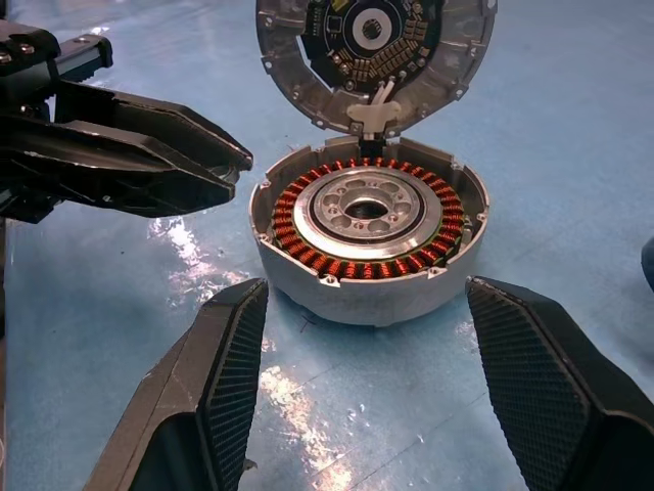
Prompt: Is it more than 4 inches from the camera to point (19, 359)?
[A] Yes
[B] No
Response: A

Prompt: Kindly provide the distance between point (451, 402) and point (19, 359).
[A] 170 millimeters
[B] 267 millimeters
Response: A

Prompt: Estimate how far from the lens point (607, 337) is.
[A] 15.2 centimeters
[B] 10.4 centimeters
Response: A

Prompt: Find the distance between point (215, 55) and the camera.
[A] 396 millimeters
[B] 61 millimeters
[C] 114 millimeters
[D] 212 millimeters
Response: A

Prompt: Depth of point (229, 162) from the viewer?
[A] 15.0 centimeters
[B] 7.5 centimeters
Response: A

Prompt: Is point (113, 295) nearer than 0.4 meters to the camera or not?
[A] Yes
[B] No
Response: A

